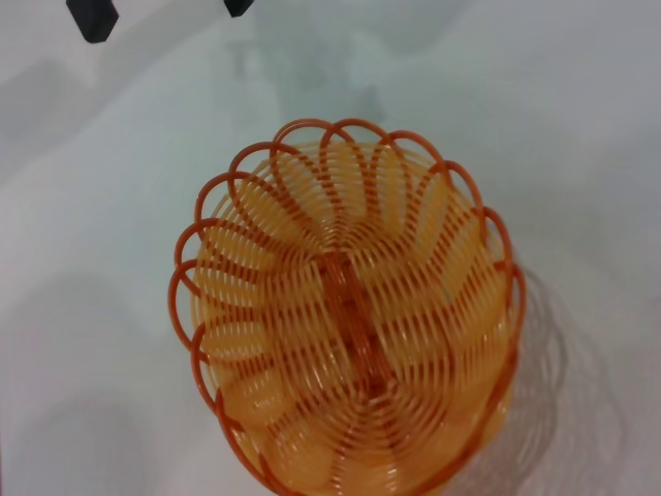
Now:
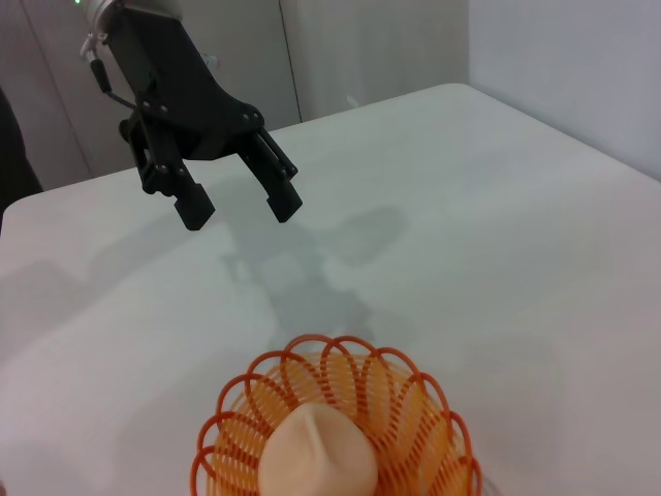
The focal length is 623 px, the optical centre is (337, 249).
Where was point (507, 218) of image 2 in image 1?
out of view
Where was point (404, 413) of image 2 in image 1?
[424, 211]
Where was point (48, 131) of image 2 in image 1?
out of view
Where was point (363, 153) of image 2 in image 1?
out of view
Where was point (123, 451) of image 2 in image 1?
[108, 266]
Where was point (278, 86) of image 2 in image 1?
out of view
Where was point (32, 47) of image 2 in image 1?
out of view
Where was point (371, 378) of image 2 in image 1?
[382, 171]
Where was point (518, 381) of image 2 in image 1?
[568, 158]
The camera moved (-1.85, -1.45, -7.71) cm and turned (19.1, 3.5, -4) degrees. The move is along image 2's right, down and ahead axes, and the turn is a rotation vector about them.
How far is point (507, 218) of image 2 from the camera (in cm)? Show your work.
Same point in image 1: out of view, so can't triangulate
Depth by eye ≈ 58.7 cm
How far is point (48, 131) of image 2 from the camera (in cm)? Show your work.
Same point in image 1: out of view, so can't triangulate
Depth by eye ≈ 165.4 cm
